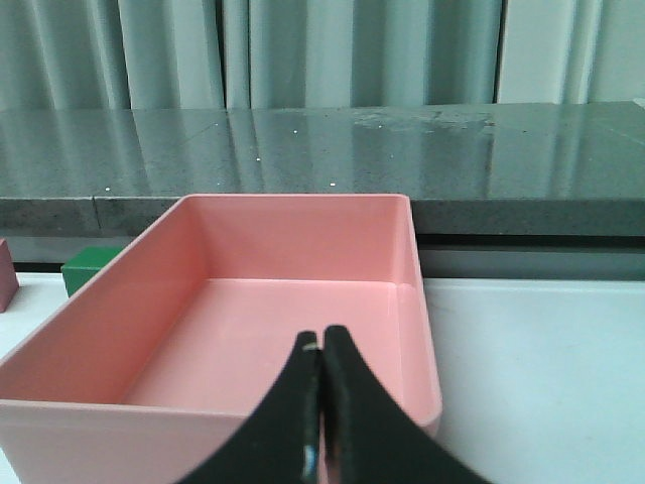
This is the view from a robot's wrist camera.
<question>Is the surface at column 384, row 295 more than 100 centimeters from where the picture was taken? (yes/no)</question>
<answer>no</answer>
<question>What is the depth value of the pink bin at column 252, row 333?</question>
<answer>45.9 centimeters</answer>
